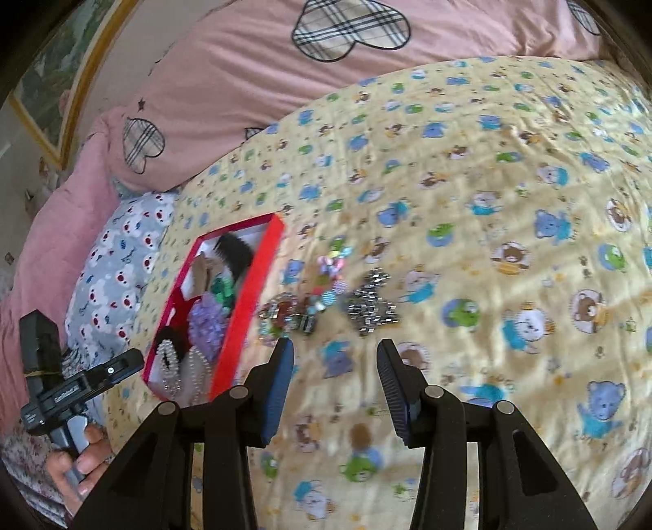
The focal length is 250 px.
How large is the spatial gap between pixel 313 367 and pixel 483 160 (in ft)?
0.851

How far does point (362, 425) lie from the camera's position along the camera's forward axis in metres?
0.144

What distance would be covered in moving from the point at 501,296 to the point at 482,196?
100 mm

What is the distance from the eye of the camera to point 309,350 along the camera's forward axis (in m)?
0.220

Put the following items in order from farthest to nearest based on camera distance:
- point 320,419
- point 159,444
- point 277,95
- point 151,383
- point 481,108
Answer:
point 277,95, point 151,383, point 481,108, point 320,419, point 159,444

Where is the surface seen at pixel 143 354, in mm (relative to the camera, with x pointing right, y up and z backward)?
(-389, -156, -397)

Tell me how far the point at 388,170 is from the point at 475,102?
0.564 feet

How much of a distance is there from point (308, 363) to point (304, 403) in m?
0.037

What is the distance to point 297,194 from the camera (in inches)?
14.44

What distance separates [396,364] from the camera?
0.308 ft

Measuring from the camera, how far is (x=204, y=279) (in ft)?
1.117

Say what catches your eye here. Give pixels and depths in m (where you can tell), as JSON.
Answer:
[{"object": "bed", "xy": [469, 171], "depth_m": 0.207}, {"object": "silver bracelet", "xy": [372, 312]}, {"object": "quilt", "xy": [489, 171], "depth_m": 0.191}]

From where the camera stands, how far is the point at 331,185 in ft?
1.105

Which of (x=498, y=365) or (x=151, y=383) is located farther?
(x=151, y=383)

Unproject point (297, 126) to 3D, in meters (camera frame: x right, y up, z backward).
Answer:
(-0.061, 0.281, -0.401)

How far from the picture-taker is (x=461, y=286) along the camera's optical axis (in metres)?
0.161

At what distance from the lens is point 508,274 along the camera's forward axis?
0.143 m

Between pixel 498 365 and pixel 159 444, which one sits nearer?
pixel 159 444
